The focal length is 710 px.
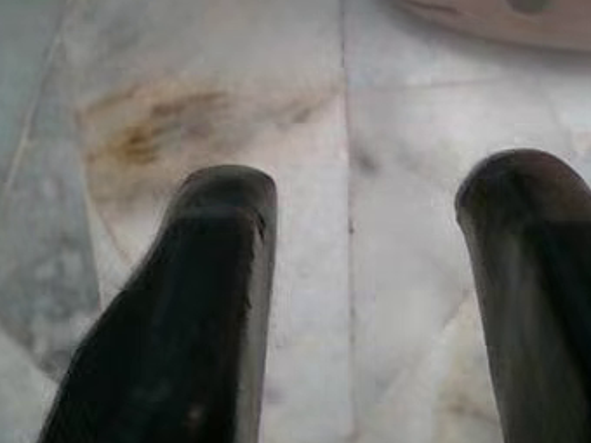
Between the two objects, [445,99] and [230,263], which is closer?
[230,263]

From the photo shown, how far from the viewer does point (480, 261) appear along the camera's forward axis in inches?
3.88

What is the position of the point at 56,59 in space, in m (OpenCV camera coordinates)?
(-0.223, -0.151, 0.658)

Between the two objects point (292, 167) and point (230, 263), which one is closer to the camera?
point (230, 263)

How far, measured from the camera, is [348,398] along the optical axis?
0.621 metres

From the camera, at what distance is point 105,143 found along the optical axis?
2.131 feet

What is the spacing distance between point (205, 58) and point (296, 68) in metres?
0.083

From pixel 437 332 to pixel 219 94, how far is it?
27.9cm

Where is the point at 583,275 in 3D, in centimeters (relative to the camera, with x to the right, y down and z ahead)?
(2.8, 0.5, 6.9)

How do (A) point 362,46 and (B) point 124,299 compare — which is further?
(A) point 362,46

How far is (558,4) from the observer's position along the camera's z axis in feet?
1.523

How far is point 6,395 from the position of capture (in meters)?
0.679

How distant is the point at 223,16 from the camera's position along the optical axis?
24.57 inches

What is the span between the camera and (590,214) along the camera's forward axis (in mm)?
79

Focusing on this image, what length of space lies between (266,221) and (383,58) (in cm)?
53.4

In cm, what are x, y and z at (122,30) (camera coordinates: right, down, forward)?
(-15.9, -17.6, 64.3)

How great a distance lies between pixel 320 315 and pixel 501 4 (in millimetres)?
298

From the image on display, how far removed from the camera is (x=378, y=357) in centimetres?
61.4

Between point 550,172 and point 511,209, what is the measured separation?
10mm

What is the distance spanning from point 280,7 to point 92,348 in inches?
23.01

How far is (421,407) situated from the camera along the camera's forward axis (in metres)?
0.610
